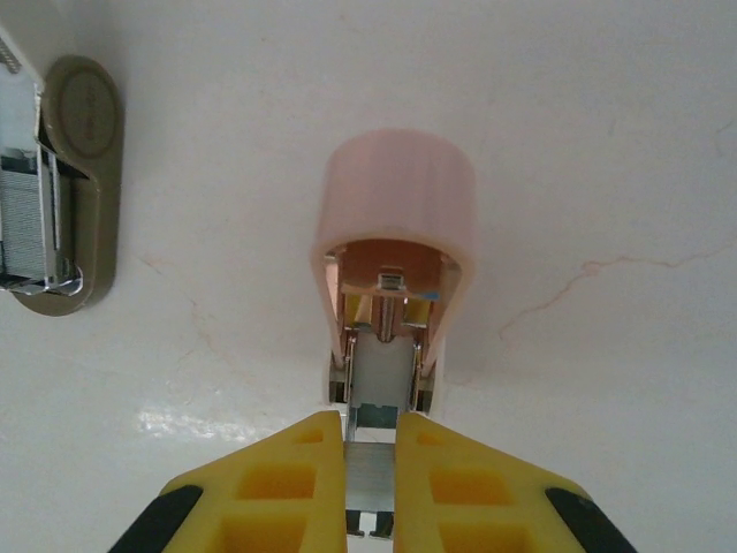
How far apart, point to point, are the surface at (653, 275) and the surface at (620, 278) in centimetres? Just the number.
0.9
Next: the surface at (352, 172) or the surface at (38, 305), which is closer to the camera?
surface at (352, 172)
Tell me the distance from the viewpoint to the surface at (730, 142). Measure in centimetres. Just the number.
11.2
